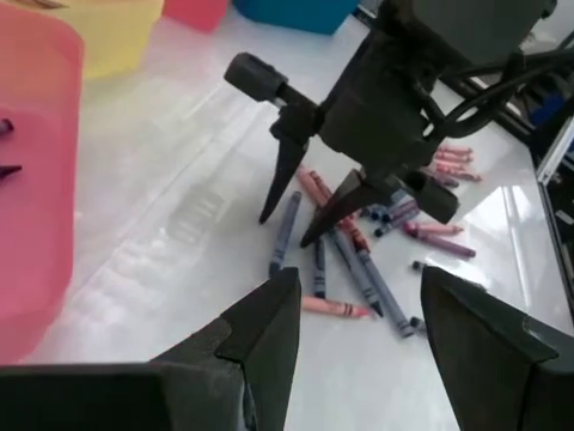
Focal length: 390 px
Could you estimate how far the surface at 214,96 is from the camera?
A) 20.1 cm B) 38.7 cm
B
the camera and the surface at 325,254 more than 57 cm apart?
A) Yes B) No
B
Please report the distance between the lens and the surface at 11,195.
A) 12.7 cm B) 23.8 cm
B
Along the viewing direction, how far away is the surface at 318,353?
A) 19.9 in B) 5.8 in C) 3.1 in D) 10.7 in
D
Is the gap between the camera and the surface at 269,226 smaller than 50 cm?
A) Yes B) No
A
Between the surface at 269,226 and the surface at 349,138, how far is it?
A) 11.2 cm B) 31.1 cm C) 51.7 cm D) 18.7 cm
A
